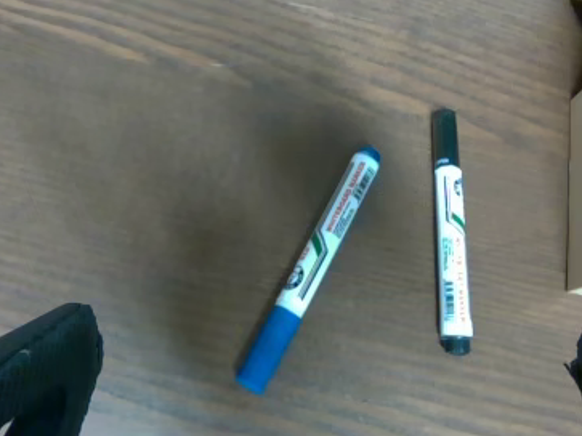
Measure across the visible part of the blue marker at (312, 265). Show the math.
True size ≈ 13.8 cm
Edges: (247, 388), (374, 149)
Apparent size = √((374 - 247)² + (388 - 149)²) = 271 px
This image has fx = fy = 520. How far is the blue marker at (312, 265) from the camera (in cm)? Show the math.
Depth = focal length × true size / apparent size = 520 × 13.8 / 271 = 26.5 cm
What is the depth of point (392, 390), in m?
0.26
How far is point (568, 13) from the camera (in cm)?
39.2
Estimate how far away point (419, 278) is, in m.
0.28
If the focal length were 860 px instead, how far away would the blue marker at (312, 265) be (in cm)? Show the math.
Depth = focal length × true size / apparent size = 860 × 13.8 / 271 = 43.8 cm
